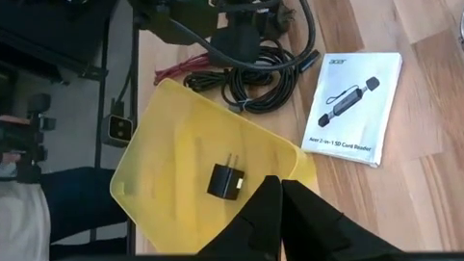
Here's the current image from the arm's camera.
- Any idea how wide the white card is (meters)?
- 0.084 m
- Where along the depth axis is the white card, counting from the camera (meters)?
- Roughly 0.334 m from the viewpoint.
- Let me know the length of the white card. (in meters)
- Looks like 0.119 m.
